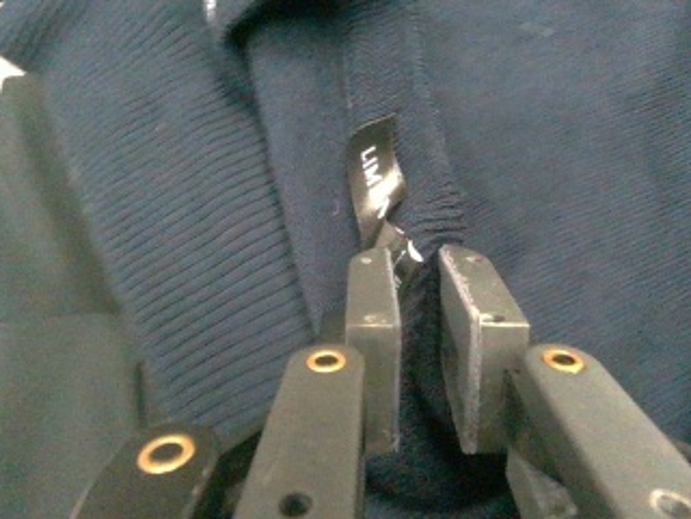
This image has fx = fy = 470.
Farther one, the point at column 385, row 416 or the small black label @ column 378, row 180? the small black label @ column 378, row 180
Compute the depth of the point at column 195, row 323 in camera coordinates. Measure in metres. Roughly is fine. about 0.14 m
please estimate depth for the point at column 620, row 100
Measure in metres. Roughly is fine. about 0.14 m
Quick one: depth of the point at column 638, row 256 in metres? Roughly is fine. about 0.12 m
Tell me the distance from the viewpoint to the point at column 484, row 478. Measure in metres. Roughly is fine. about 0.09 m
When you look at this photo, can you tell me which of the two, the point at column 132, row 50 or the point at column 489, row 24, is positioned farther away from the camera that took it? the point at column 132, row 50
